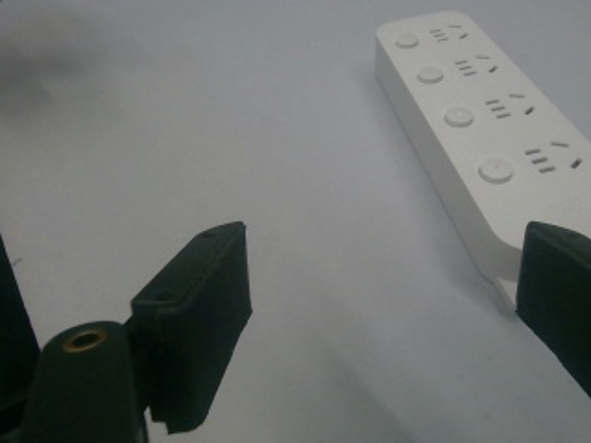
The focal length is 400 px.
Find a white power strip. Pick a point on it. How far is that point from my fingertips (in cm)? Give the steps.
Where the fingertips would meet: pixel (370, 244), depth ≈ 11.2 cm
White power strip: pixel (518, 170), depth ≈ 18.1 cm
Ahead = object depth - fingertip depth = 18.1 - 11.2 = 6.9 cm
Right of the fingertips ≈ 7.2 cm
Down from the fingertips ≈ -2.9 cm
Distance = √(ahead² + right² + down²) = √(6.9² + 7.2² + (-2.9)²) = 10.4 cm
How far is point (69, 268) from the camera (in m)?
0.208
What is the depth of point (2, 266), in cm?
21.9
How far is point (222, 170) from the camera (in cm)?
24.5
